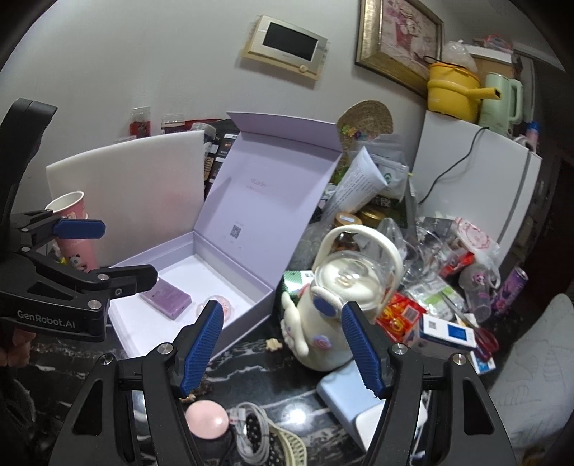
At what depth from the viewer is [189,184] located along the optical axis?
37.4cm

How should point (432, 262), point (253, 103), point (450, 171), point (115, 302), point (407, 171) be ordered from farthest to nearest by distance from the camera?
point (450, 171)
point (253, 103)
point (432, 262)
point (407, 171)
point (115, 302)

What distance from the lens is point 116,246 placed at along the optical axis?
356 mm

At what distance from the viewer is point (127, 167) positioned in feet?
0.967

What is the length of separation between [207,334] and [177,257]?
373mm

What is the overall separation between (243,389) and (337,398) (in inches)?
4.71

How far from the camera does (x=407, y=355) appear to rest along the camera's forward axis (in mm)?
68

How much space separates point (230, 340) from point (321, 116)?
66.4 cm

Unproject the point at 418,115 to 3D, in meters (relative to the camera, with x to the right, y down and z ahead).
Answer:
(0.598, -0.570, 0.712)

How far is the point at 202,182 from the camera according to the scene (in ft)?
1.276

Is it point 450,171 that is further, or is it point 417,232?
point 450,171

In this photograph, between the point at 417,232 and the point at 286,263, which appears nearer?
the point at 286,263

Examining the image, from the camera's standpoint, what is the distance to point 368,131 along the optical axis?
0.529m

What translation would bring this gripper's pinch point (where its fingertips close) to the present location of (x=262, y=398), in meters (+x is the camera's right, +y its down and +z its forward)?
(-0.028, 0.159, 0.103)

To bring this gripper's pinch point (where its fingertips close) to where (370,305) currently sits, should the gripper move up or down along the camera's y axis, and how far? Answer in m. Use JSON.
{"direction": "down", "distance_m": 0.024}

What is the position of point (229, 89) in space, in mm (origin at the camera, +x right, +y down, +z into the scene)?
(-143, -417, 476)

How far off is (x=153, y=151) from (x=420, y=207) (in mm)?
903

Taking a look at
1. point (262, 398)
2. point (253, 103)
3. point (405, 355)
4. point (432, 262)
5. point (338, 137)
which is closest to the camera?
point (405, 355)

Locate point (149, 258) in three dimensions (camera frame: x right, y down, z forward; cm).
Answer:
(-25.1, 2.6, 36.3)

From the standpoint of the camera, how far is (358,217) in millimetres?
450

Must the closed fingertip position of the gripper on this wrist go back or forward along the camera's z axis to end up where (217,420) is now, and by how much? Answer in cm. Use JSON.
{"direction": "forward", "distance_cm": 5.2}

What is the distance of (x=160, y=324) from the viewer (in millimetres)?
294

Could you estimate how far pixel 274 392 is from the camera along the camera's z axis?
0.241 metres

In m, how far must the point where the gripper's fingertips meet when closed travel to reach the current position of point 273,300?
0.212

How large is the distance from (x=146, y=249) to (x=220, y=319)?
14.82 inches

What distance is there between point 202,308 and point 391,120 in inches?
27.12

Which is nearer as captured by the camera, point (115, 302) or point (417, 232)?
point (115, 302)
